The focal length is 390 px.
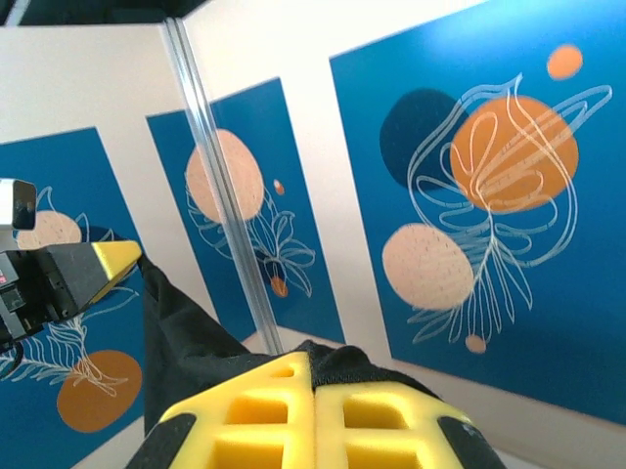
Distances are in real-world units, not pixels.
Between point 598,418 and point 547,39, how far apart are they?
54.7 centimetres

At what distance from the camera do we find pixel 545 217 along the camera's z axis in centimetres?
52.1

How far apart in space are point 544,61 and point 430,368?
22.30 inches

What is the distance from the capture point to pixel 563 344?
568mm

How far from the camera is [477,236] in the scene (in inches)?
23.47

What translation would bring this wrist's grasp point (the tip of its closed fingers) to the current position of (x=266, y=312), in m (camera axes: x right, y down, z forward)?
(-0.125, 0.182, 0.976)

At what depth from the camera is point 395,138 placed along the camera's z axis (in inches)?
24.63

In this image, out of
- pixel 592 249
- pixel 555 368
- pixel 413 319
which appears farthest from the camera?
pixel 413 319

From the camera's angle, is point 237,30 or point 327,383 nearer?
point 327,383

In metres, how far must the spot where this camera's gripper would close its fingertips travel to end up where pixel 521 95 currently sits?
0.52

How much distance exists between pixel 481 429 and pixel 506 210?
45.0 cm

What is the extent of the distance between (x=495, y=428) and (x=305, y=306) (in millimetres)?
472

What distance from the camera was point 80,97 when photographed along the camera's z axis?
0.74 meters

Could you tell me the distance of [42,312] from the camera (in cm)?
30.8

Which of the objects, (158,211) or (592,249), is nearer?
(592,249)

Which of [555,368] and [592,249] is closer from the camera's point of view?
[592,249]

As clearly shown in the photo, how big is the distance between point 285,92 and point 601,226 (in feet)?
1.83

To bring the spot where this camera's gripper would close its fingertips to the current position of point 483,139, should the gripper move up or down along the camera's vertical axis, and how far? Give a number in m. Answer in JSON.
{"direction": "up", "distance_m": 0.168}

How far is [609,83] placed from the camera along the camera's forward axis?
42.7cm

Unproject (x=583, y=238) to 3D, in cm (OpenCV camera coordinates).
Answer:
(35.8, 0.6, 50.0)

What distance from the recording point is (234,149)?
0.91m

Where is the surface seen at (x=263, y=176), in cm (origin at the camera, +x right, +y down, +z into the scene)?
(-10.8, -13.3, 87.6)

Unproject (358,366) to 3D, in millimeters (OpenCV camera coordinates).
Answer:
(10, 28, 82)

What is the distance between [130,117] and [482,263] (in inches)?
29.46

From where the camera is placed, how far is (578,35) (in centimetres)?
43.0

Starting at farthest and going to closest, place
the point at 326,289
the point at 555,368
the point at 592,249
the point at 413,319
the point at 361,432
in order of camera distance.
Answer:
the point at 326,289
the point at 413,319
the point at 555,368
the point at 592,249
the point at 361,432

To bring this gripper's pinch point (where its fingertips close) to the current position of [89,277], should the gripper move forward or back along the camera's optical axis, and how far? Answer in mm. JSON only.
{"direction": "forward", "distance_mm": 225}
